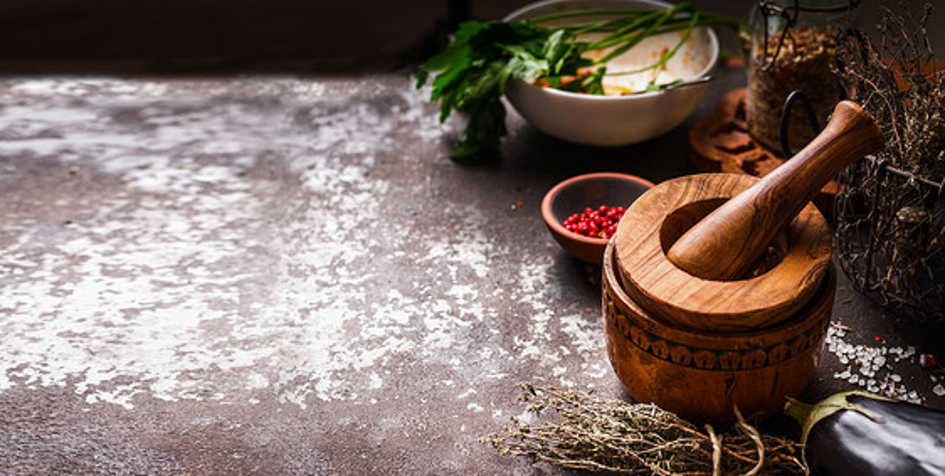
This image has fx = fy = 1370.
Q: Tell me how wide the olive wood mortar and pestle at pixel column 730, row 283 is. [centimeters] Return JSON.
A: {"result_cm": 12.0}
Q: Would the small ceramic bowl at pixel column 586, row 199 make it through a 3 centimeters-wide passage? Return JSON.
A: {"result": false}
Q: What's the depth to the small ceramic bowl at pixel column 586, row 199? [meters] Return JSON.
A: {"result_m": 0.879}
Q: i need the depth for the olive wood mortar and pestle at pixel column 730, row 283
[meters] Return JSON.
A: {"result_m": 0.682}
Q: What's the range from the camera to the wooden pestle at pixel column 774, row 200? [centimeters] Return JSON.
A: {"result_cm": 70.3}
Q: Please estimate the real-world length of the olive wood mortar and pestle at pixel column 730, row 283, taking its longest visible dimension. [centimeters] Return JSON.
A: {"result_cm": 18.6}
